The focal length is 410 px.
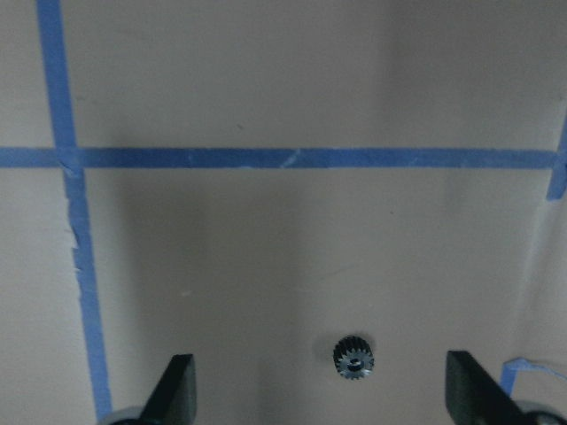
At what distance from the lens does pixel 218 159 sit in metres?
0.197

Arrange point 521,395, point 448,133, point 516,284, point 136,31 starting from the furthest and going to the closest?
point 521,395
point 516,284
point 448,133
point 136,31

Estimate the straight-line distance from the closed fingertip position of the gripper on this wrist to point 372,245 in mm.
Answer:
77

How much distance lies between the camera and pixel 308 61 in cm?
18.6

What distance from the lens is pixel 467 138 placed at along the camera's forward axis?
0.660ft

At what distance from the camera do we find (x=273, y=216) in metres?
0.208

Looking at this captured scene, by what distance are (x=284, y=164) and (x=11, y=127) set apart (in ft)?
0.413

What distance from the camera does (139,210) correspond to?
0.664 ft

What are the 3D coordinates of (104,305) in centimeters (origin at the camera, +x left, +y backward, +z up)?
(9.6, -21.7, -4.9)

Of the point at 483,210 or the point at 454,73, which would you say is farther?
the point at 483,210

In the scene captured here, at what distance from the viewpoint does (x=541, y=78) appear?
7.67 inches

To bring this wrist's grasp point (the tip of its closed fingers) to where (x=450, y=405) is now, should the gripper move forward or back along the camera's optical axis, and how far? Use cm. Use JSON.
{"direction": "back", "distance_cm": 1.9}

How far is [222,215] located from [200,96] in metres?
0.058

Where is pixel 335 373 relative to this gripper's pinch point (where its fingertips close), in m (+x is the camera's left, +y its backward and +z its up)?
(-0.017, -0.081, -0.036)

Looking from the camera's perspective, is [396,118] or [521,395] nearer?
[396,118]

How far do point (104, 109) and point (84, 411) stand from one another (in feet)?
0.570

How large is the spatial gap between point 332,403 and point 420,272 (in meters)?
0.097

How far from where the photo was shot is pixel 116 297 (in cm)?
21.6

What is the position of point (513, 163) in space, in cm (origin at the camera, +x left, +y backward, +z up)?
(-11.5, -20.7, 2.6)

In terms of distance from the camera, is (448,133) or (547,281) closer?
(448,133)

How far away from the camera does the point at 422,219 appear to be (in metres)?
0.213

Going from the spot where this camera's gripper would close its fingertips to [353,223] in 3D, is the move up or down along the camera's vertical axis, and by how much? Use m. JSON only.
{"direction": "up", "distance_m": 0.053}

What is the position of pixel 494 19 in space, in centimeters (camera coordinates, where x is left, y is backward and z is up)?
(-9.4, -18.5, 8.8)

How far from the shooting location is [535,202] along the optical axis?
0.215 meters

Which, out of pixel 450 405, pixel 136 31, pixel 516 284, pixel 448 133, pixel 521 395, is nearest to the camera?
pixel 450 405

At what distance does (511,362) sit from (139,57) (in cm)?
26.4

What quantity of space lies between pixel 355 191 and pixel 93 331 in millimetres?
159
